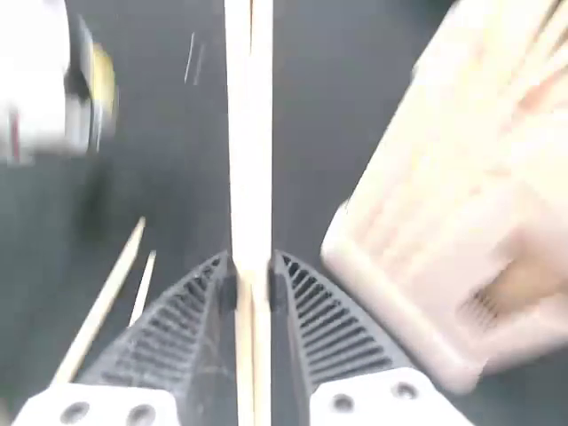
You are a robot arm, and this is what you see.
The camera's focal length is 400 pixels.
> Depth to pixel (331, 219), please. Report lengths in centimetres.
31.6
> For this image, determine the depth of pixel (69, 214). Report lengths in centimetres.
28.6
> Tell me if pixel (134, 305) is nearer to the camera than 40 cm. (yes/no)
yes
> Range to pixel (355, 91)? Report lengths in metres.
0.389
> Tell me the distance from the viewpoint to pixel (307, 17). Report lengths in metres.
0.446
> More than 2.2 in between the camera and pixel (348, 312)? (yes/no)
yes
